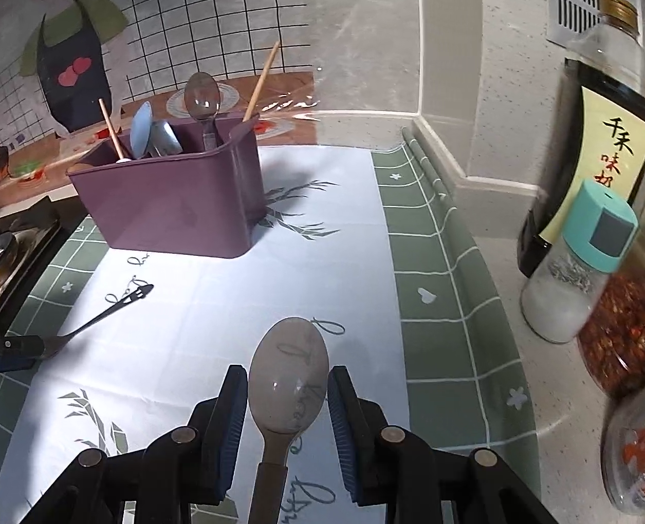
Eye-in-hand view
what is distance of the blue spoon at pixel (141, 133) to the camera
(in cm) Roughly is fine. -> 22cm
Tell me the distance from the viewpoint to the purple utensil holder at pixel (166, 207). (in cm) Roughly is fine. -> 24cm
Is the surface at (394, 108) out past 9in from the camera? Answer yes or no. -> yes
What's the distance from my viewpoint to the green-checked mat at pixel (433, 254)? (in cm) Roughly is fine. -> 27cm
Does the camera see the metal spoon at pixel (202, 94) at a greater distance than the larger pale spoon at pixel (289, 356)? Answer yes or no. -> yes
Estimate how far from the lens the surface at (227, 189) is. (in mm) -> 229mm
